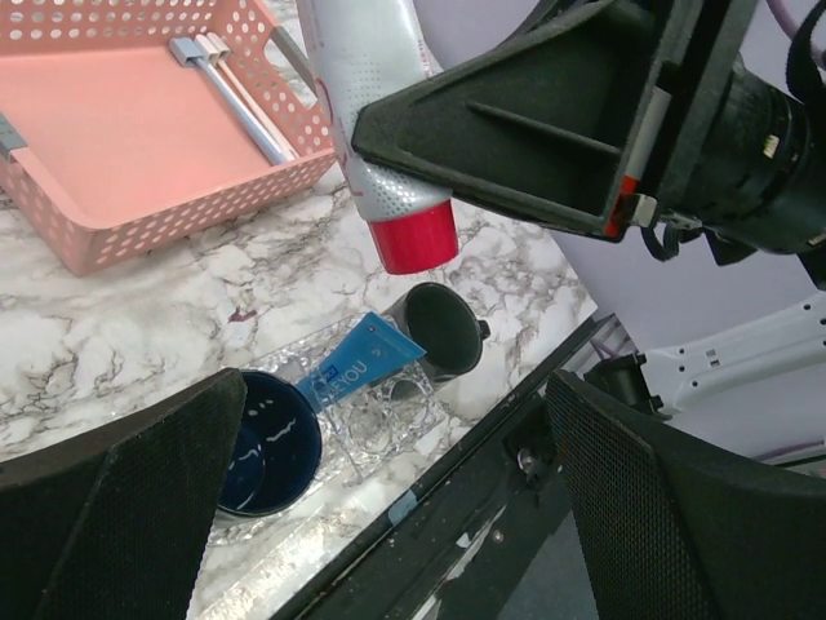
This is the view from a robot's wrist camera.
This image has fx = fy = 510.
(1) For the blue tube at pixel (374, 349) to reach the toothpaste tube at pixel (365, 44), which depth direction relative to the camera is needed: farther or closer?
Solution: closer
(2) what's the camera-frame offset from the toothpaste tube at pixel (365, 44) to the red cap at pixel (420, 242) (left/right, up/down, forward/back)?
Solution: right: 0.015 m; down: 0.051 m; forward: 0.020 m
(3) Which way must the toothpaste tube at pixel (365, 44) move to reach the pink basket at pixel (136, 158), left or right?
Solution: left
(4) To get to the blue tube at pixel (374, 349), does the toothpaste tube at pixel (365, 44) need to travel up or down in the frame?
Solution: down
